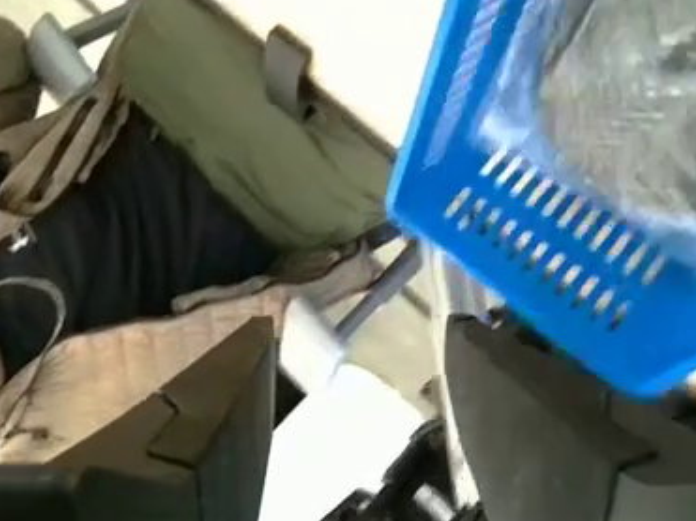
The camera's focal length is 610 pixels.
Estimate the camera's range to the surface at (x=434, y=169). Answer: 251 millimeters
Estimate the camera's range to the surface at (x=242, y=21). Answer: 328 millimeters
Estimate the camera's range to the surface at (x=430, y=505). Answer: 436 millimeters
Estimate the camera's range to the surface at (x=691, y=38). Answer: 184 millimeters
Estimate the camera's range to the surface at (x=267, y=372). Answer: 91 millimeters
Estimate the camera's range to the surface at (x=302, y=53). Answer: 308 millimeters
